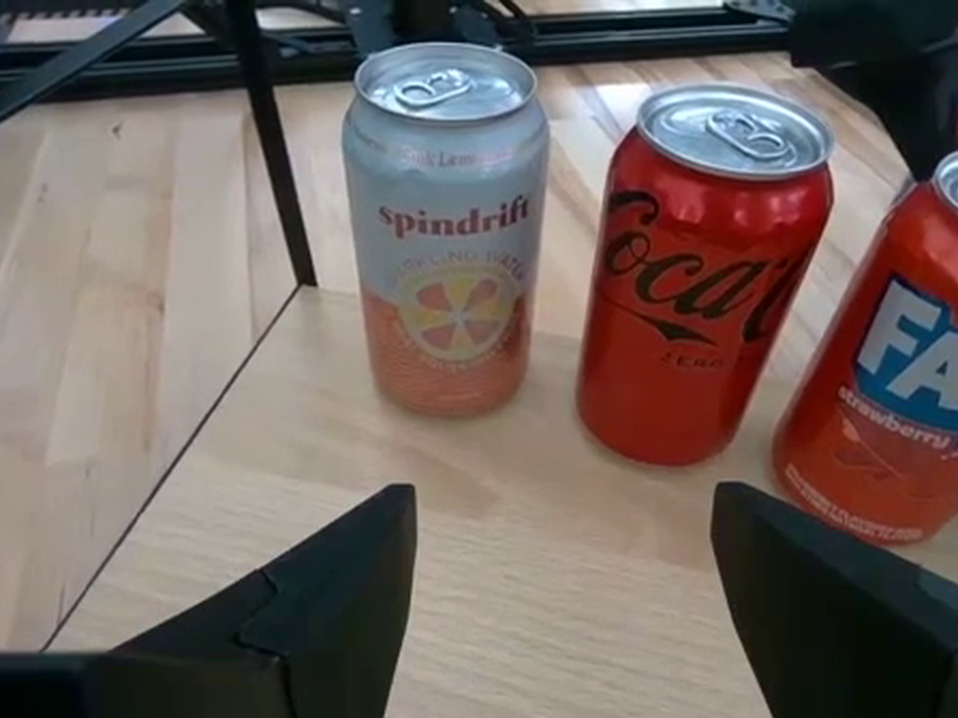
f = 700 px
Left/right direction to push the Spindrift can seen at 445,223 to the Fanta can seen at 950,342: right.
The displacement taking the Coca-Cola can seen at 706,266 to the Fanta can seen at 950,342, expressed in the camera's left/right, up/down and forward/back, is 5.9 centimeters right, 2.2 centimeters down and 1.4 centimeters back.
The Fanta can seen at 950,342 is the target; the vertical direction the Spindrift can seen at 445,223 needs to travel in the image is down.
